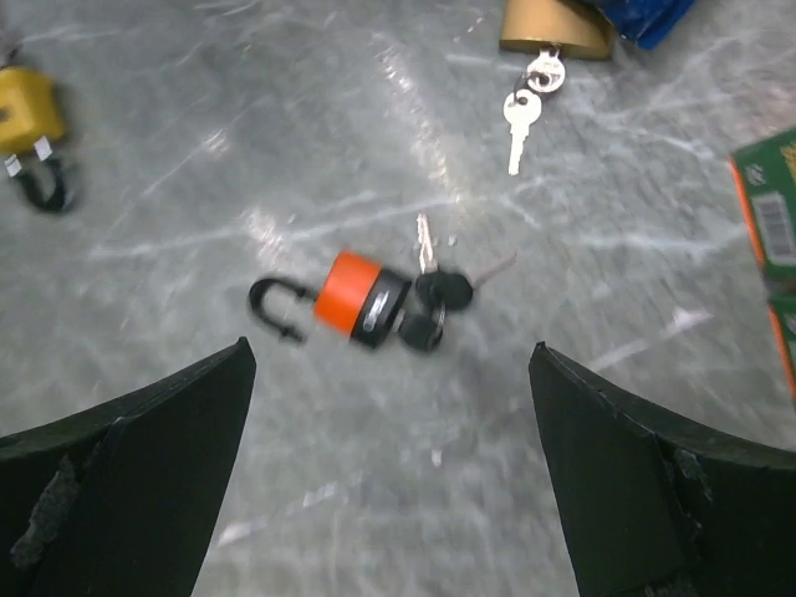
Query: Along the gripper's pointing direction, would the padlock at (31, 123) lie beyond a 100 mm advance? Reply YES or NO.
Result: YES.
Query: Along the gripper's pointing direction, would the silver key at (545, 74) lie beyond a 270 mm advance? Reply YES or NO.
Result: NO.
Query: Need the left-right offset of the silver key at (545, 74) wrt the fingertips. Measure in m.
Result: 0.077 m right.
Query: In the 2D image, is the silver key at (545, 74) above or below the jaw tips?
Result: In the 2D image, the silver key at (545, 74) is above the jaw tips.
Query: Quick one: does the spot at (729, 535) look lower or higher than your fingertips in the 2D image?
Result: In the 2D image, the spot at (729, 535) appears lower than the fingertips.
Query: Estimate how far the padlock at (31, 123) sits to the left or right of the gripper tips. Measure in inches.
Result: Probably 8.1 in left.
